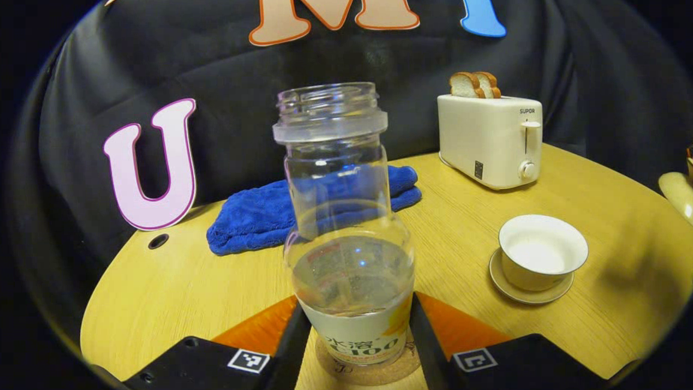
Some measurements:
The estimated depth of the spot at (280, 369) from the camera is 6.4cm.
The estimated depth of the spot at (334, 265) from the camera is 8.8cm.
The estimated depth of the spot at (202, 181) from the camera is 45.5cm.
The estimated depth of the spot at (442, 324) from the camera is 9.0cm.
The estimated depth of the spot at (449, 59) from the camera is 41.9cm.
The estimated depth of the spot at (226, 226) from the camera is 29.9cm.
